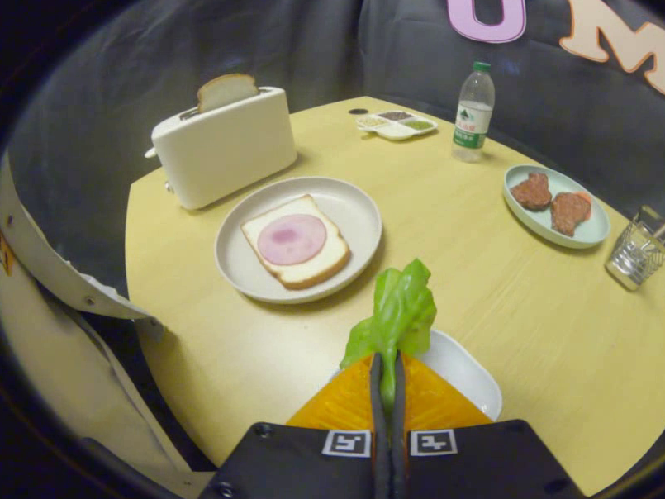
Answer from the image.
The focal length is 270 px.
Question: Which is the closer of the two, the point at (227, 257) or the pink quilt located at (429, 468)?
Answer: Not in the image

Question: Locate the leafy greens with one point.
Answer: (397, 310)

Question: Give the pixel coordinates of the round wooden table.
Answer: (533, 317)

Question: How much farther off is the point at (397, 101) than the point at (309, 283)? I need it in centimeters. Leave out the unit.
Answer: 48.0

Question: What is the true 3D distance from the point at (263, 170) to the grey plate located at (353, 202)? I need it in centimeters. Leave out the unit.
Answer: 18.2

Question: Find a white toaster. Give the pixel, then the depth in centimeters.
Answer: (225, 146), 35.9 cm

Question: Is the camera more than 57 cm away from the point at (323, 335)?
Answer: No

